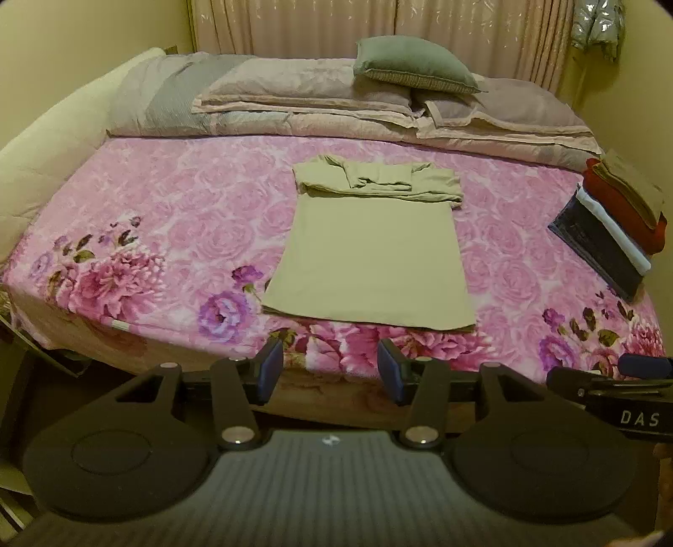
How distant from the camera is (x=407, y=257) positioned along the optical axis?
58.9 centimetres

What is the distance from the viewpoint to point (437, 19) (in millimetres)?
1362

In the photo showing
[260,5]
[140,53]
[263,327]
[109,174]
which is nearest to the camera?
[263,327]

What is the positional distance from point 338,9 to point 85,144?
1.573 metres

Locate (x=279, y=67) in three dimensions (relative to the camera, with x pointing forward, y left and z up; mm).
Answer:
(925, 174, 704)

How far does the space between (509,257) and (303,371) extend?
484 millimetres

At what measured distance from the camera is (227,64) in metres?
1.029

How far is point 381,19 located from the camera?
1.425 m

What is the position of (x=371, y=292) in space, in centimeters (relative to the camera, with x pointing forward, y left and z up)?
(53.9, -7.3, -3.9)

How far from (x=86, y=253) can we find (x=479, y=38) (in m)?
2.210

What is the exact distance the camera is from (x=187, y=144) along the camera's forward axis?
0.917 m

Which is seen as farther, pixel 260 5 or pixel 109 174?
pixel 260 5

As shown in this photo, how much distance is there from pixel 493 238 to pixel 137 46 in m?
1.908

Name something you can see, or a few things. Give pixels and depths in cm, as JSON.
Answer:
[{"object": "pink floral bed cover", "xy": [176, 218], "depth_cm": 67.6}, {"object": "grey-green pillow", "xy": [414, 67], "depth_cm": 75.5}, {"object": "pale yellow-green shirt", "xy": [369, 257], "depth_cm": 59.0}]

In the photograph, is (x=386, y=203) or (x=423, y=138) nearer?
(x=386, y=203)

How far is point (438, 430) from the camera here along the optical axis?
6.1cm

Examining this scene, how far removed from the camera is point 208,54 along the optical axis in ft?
4.040

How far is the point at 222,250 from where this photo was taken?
60.8cm
